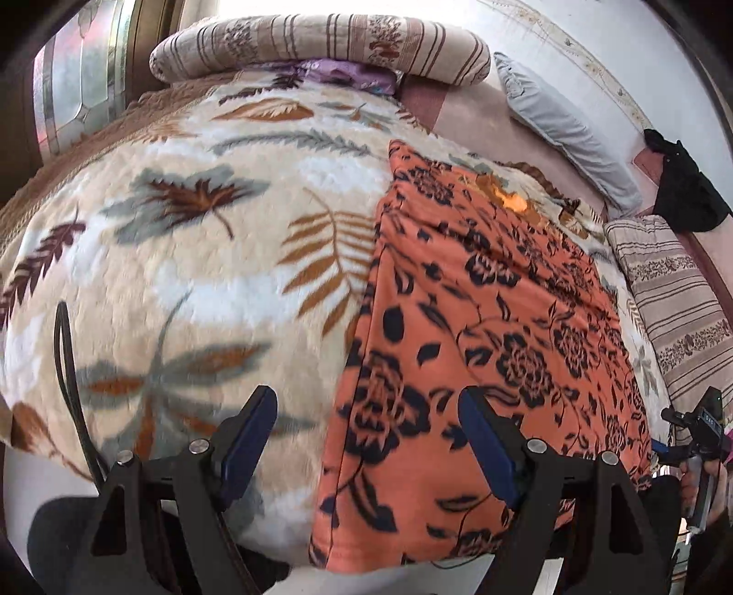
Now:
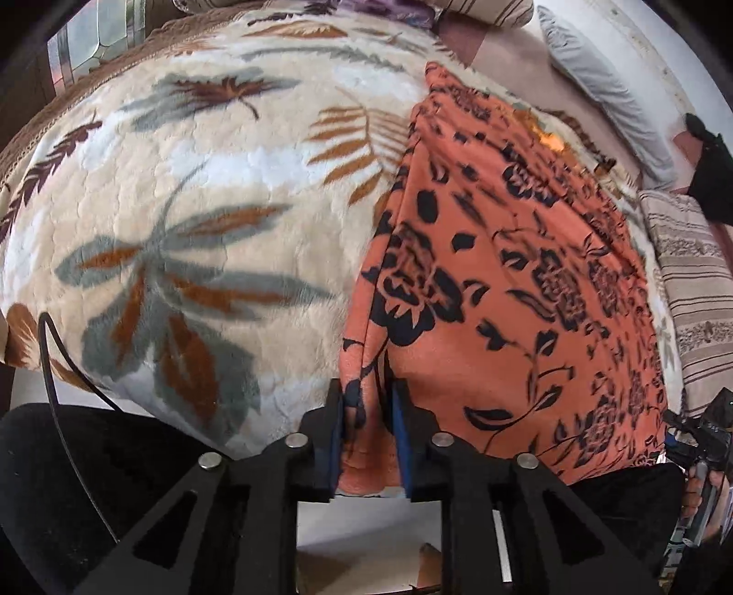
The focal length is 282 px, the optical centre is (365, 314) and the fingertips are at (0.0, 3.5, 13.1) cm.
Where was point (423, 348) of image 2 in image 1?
[395, 460]
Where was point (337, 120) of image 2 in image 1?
[306, 233]
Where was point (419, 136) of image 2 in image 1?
[384, 242]
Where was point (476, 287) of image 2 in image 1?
[441, 394]
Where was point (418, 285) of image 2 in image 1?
[386, 410]
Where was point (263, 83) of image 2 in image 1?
[234, 189]
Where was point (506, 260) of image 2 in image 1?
[470, 359]
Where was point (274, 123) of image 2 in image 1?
[248, 243]
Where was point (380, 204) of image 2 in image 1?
[350, 331]
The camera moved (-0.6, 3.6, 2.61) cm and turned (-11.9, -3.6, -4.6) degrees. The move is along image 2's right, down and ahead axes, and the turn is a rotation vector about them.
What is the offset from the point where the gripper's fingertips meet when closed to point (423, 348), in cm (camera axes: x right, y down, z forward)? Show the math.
In image 1: (395, 460)
Lens distortion: too large to triangulate
Estimated depth ≈ 13.1 cm
Right of the camera = (x - centre x) · depth / focal length = (423 - 365) · 13.1 / 282 = 2.7 cm
Down from the camera = (y - centre y) · depth / focal length = (348 - 314) · 13.1 / 282 = 1.6 cm
Offset = (right, down, depth) - fingertips = (2.7, 1.6, 13.1) - (0.0, 3.5, 13.1) = (2.7, -1.9, 0.0) cm
Between the fingers? no
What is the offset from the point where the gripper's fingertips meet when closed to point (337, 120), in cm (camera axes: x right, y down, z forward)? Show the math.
In image 1: (306, 233)
Lens distortion: too large to triangulate
Estimated depth ≈ 17.9 cm
Right of the camera ≈ -2.2 cm
Down from the camera ≈ -15.0 cm
Offset = (right, down, depth) - fingertips = (-2.2, -15.0, 17.9) - (0.0, 3.5, 13.1) = (-2.2, -18.5, 4.8) cm
Between the fingers? no
